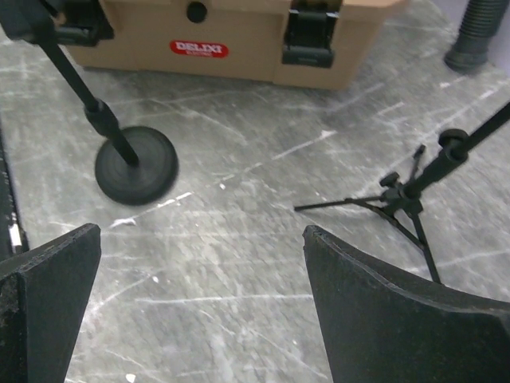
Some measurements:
Input: What distance along the pointing axis separates the jaws from the tripod stand @ x=398, y=199?
Output: 14.6 centimeters
Input: Sideways move to line up with the tripod stand @ x=398, y=199, please.
Output: Right 20.0 centimeters
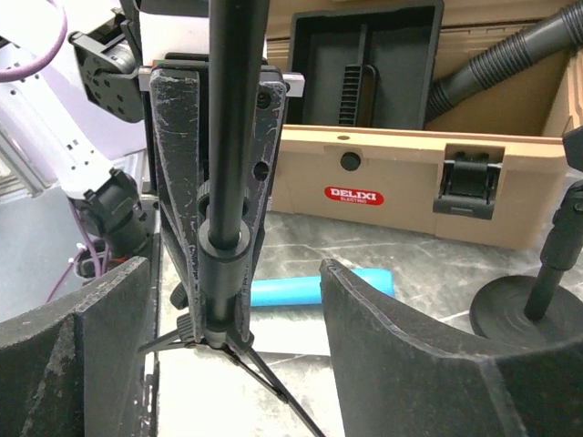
Input: What distance along the pointing axis separates the jaws from the round-based stand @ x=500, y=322?
Output: 9.8 centimeters
Input: Sideways move to line up with the round-based stand, please.
Output: Right 26.7 centimeters
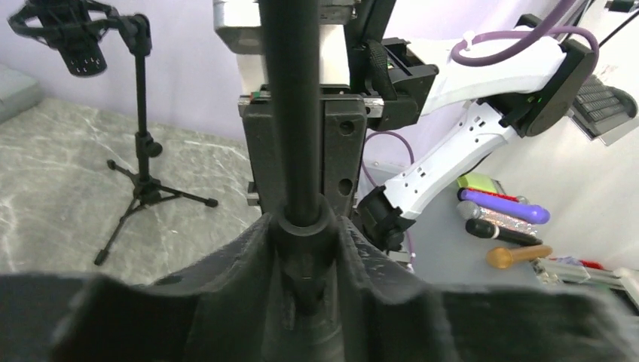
Input: What distance along the pointing axis separates the jaws from the small tripod?
Output: 23.7 centimeters
Input: Sideways move to line up with the small tripod, please.
Output: Left 18.0 centimeters
